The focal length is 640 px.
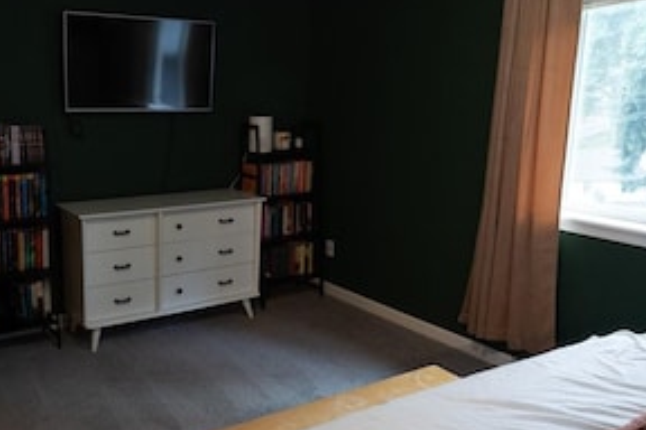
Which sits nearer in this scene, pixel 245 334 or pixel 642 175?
pixel 642 175

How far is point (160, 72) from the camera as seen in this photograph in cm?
373

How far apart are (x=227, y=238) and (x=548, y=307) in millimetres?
1732

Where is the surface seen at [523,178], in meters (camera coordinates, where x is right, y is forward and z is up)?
(0.92, 3.19, 0.18)

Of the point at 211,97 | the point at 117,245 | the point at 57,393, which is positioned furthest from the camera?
the point at 211,97

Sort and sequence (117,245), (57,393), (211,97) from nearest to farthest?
(57,393) < (117,245) < (211,97)

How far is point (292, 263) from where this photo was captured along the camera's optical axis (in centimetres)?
438

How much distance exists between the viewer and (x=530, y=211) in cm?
320

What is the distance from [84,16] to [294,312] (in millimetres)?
2203

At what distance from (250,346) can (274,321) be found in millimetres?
417

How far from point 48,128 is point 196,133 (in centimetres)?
96

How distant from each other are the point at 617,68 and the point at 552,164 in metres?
0.52

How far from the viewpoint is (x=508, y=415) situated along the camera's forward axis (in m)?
1.55

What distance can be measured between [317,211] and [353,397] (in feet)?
7.86

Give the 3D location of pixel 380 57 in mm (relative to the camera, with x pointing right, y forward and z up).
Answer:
(323, 3975, 970)

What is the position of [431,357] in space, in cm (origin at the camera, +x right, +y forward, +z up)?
(55, 355, -76)

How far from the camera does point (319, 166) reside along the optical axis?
14.2 ft

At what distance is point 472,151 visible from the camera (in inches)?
139

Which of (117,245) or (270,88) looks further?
(270,88)

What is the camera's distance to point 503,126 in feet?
10.7

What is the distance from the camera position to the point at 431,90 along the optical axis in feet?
12.2

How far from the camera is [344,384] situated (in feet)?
10.4
